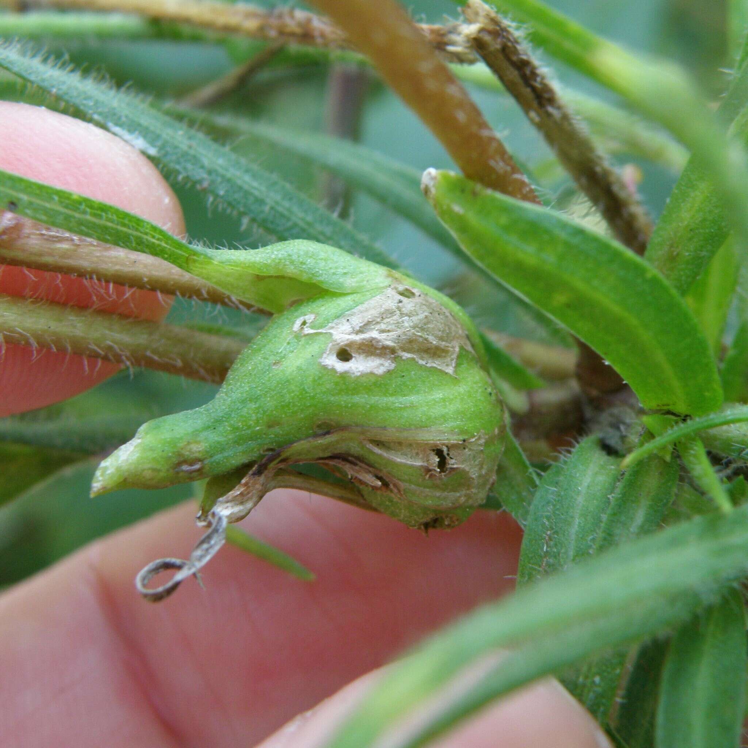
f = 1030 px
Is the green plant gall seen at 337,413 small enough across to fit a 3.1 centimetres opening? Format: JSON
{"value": true}

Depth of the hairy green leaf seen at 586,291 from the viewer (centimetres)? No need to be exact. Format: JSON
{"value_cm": 5}

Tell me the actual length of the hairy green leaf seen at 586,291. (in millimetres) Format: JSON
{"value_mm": 16}

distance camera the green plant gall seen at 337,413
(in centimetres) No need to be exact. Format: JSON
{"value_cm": 5}

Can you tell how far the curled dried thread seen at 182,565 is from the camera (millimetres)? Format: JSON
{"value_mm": 49}

